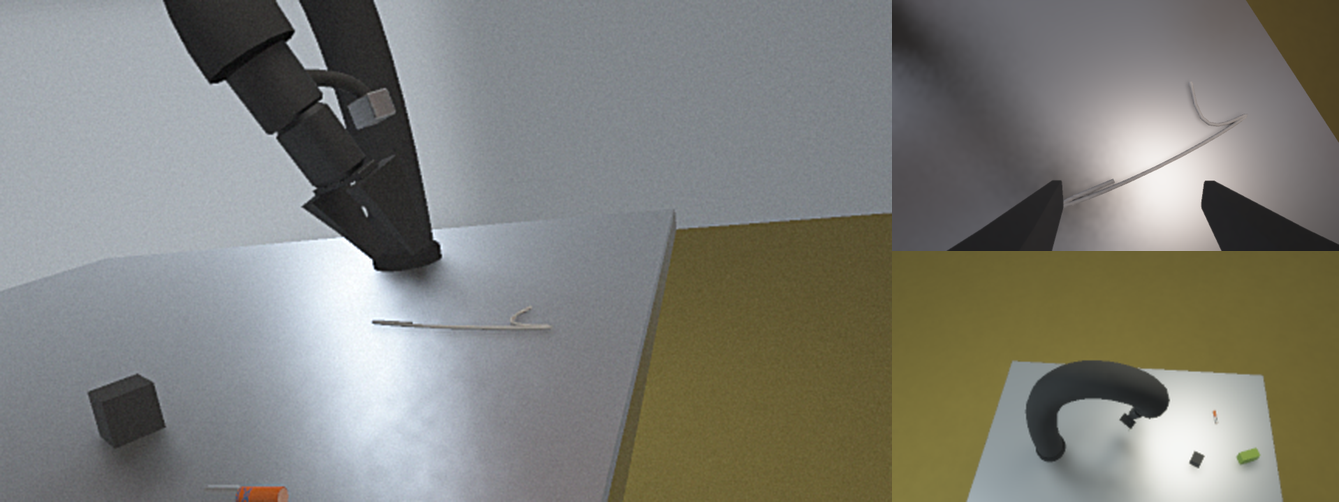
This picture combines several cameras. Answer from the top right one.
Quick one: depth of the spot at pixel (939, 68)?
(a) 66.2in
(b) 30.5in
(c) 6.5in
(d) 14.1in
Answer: c
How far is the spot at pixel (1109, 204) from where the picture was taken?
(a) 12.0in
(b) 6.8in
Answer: b
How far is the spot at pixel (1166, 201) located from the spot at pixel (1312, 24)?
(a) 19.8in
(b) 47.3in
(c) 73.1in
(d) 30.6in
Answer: c
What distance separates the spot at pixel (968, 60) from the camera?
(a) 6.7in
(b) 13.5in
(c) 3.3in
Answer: a
